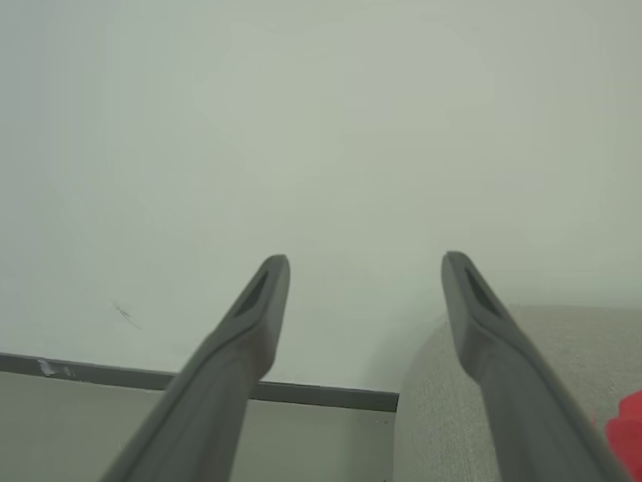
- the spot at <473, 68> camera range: 0.387 metres
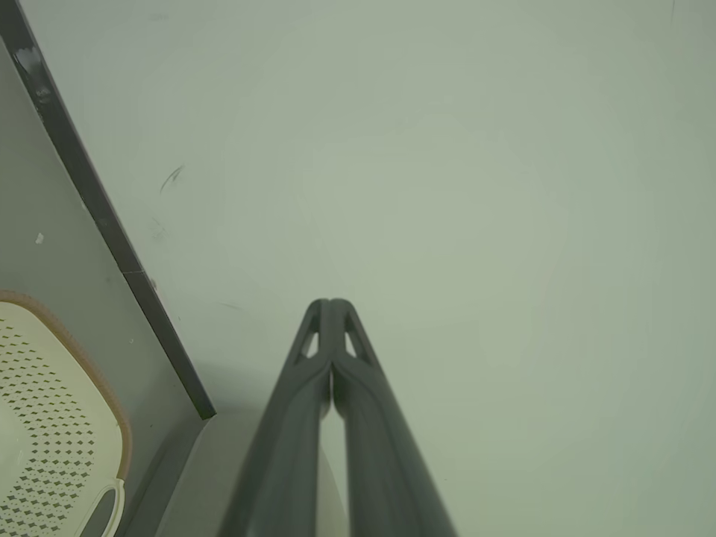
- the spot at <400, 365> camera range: 0.728 metres
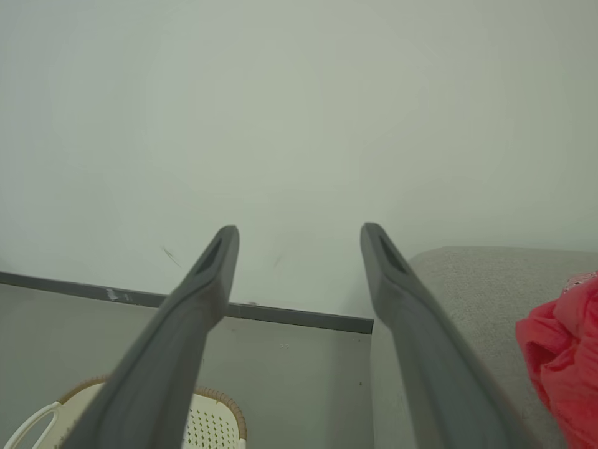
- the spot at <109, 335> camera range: 0.697 metres
